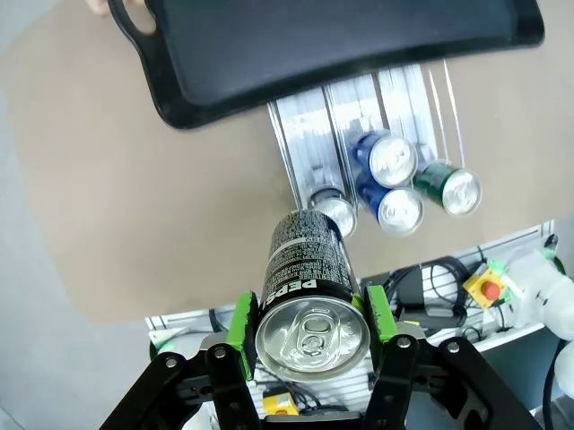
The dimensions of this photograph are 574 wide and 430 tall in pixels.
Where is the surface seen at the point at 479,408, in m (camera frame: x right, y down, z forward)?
(0.057, 0.056, 0.072)

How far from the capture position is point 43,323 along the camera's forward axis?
1709 millimetres

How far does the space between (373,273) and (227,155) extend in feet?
0.97

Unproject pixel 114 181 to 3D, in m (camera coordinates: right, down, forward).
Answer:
(-0.277, -0.061, 0.471)

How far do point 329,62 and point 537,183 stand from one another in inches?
16.69

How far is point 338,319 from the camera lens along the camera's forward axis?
0.13 meters

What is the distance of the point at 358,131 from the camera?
0.44 metres

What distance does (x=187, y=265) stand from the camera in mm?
513

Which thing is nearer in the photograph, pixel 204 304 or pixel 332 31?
pixel 332 31

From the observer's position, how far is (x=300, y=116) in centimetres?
43.3

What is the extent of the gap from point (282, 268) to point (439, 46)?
0.43m

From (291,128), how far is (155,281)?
341mm

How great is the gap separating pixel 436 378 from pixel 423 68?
0.45 meters

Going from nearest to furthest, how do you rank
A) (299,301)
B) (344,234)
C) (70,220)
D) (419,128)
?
(299,301)
(344,234)
(419,128)
(70,220)

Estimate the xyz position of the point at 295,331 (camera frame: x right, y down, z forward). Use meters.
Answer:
(0.004, 0.046, 0.127)

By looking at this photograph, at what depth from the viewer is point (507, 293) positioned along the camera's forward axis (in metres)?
0.63

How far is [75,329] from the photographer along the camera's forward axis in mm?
1701

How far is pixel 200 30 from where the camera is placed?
38.9 cm

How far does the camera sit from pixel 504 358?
0.67 m

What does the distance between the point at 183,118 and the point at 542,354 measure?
106.0 cm

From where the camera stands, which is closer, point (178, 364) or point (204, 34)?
point (178, 364)

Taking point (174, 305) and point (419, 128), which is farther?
point (174, 305)

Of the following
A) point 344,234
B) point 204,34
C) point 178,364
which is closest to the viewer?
point 178,364
